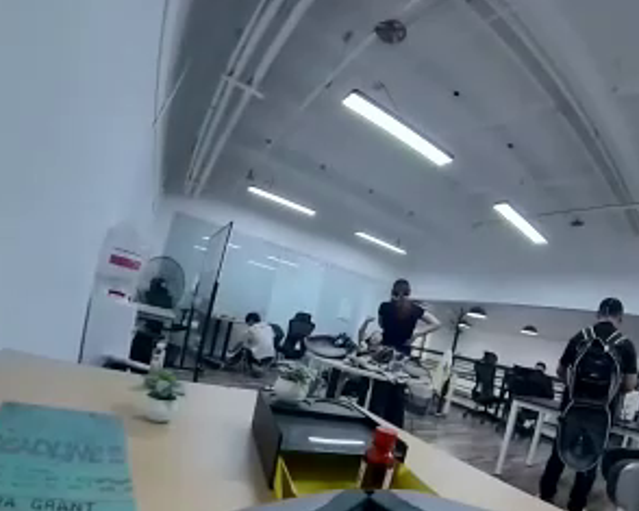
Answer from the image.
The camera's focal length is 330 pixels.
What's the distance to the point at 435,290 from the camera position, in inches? ~214.2 in
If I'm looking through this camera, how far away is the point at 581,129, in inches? ~104.1 in
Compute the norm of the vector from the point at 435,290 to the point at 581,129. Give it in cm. ~344.6 cm
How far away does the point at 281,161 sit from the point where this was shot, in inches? ~218.1 in
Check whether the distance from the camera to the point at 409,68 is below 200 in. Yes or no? Yes
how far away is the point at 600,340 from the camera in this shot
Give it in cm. ~182.6 cm
